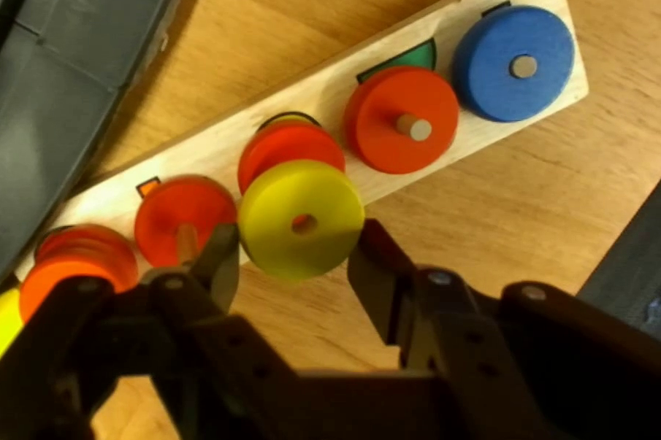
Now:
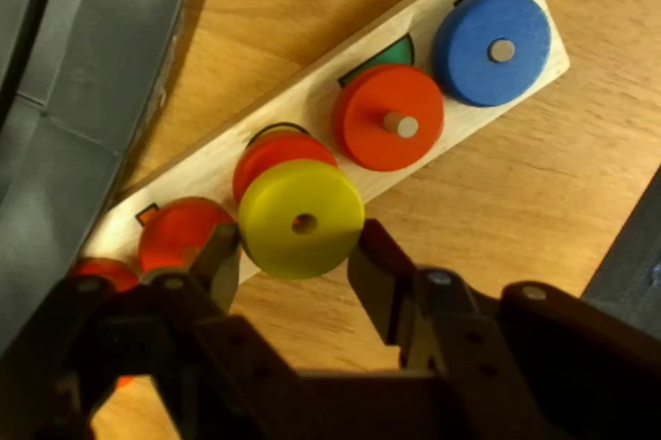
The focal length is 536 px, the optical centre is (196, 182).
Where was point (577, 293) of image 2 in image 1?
[573, 292]
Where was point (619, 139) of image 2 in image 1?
[629, 138]
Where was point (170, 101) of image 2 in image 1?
[173, 51]
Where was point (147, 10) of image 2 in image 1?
out of view
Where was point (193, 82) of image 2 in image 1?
[198, 36]
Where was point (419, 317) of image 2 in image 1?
on the gripper
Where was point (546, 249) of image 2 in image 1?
[542, 246]
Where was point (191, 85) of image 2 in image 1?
[196, 38]
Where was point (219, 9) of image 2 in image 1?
out of view
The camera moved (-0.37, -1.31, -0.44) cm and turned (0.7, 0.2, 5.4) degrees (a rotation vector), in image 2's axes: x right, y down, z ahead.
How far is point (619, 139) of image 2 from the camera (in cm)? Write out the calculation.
Same point in image 1: (629, 138)
Lens distortion: small
Corrected for the turn = (629, 138) rotated by (-0.7, -0.2, -5.4) degrees = (620, 104)
Disparity in y = 104 - 139 = -35 px
Pixels from centre = 104 - 182 = -78 px
Depth = (focal length * move down - pixels from centre * move ahead) / disparity = (536 * (-1.31) - (-78) * (-0.44)) / (-35) = (-702.16 - 34.32) / (-35) = -736.48 / (-35) = 21.0 cm
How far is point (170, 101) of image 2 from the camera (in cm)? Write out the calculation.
Same point in image 1: (173, 51)
Lens distortion: small
Corrected for the turn = (173, 51) rotated by (-0.7, -0.2, -5.4) degrees = (159, 61)
Disparity in y = 61 - 101 = -40 px
Pixels from centre = 61 - 182 = -121 px
Depth = (focal length * move down - pixels from centre * move ahead) / disparity = (536 * (-1.31) - (-121) * (-0.44)) / (-40) = (-702.16 - 53.24) / (-40) = -755.4 / (-40) = 18.9 cm
